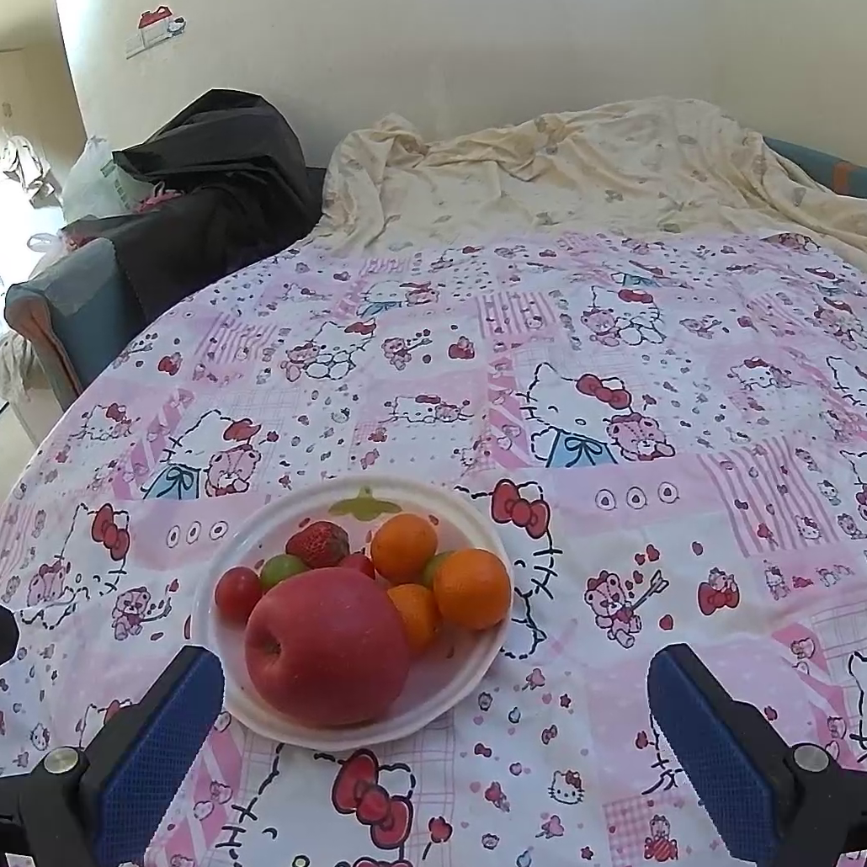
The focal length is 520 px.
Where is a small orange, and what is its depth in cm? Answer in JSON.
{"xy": [471, 587], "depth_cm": 26.8}
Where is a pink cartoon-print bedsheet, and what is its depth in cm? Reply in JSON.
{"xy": [719, 446], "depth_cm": 35.1}
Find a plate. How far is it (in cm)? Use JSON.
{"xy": [359, 502], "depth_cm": 37.0}
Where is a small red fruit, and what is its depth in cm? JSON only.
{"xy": [237, 590], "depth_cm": 30.1}
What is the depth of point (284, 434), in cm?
44.1
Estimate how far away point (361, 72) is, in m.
1.135
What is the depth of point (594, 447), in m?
0.371
